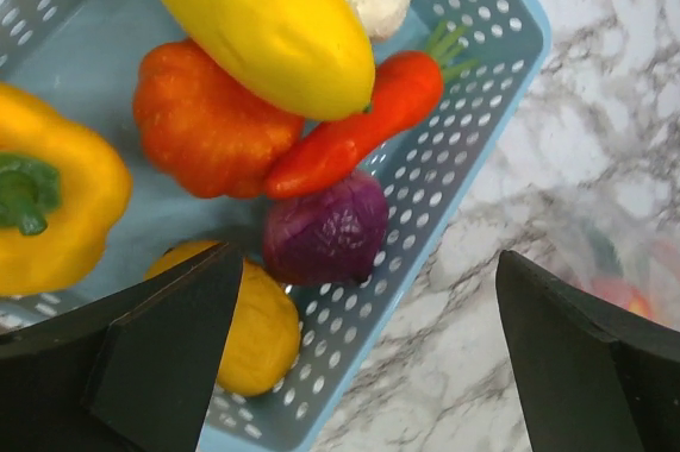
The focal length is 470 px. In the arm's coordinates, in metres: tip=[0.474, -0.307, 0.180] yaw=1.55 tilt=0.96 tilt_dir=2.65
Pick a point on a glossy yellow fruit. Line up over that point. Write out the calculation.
Glossy yellow fruit: at (260, 6)
Going straight down, the gripper lands at: (263, 231)
Offset right in the picture ≈ -0.021 m
Offset up in the picture ≈ 0.088 m
Picture right, in the arm's axes = (cos(yaw), sin(yaw)) = (cos(1.55), sin(1.55)) = (0.021, 1.000)
Picture up, in the arm's axes = (-sin(yaw), cos(yaw)) = (-1.000, 0.021)
Move = offset right × picture right + offset up × picture up = -0.021 × (0.021, 1.000) + 0.088 × (-1.000, 0.021) = (-0.088, -0.019) m
Target = tip + move = (0.474, -0.307) + (-0.088, -0.019) = (0.386, -0.326) m
Length of the move = √((-0.088)² + (-0.019)²) = 0.090 m
Lined up already (within 0.02 m)? 0.090 ≥ 0.02, so no
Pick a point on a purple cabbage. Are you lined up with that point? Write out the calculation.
Purple cabbage: at (324, 236)
Going straight down, the gripper lands at: (263, 231)
Offset right in the picture ≈ 0.024 m
Offset up in the picture ≈ -0.003 m
Picture right, in the arm's axes = (cos(yaw), sin(yaw)) = (cos(1.55), sin(1.55)) = (0.021, 1.000)
Picture up, in the arm's axes = (-sin(yaw), cos(yaw)) = (-1.000, 0.021)
Move = offset right × picture right + offset up × picture up = 0.024 × (0.021, 1.000) + (-0.003) × (-1.000, 0.021) = (0.004, 0.024) m
Target = tip + move = (0.474, -0.307) + (0.004, 0.024) = (0.478, -0.283) m
Length of the move = √(0.004² + 0.024²) = 0.024 m
Lined up (within 0.02 m)? 0.024 ≥ 0.02, so no
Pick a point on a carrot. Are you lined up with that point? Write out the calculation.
Carrot: at (411, 79)
Going straight down, the gripper lands at: (263, 231)
Offset right in the picture ≈ 0.085 m
Offset up in the picture ≈ 0.083 m
Picture right, in the arm's axes = (cos(yaw), sin(yaw)) = (cos(1.55), sin(1.55)) = (0.021, 1.000)
Picture up, in the arm's axes = (-sin(yaw), cos(yaw)) = (-1.000, 0.021)
Move = offset right × picture right + offset up × picture up = 0.085 × (0.021, 1.000) + 0.083 × (-1.000, 0.021) = (-0.081, 0.087) m
Target = tip + move = (0.474, -0.307) + (-0.081, 0.087) = (0.393, -0.220) m
Length of the move = √((-0.081)² + 0.087²) = 0.119 m
Lined up (within 0.02 m)? 0.119 ≥ 0.02, so no
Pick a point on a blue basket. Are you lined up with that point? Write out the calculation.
Blue basket: at (83, 18)
Going straight down, the gripper lands at: (263, 231)
Offset right in the picture ≈ -0.074 m
Offset up in the picture ≈ 0.106 m
Picture right, in the arm's axes = (cos(yaw), sin(yaw)) = (cos(1.55), sin(1.55)) = (0.021, 1.000)
Picture up, in the arm's axes = (-sin(yaw), cos(yaw)) = (-1.000, 0.021)
Move = offset right × picture right + offset up × picture up = -0.074 × (0.021, 1.000) + 0.106 × (-1.000, 0.021) = (-0.108, -0.072) m
Target = tip + move = (0.474, -0.307) + (-0.108, -0.072) = (0.366, -0.379) m
Length of the move = √((-0.108)² + (-0.072)²) = 0.130 m
Lined up (within 0.02 m)? 0.130 ≥ 0.02, so no
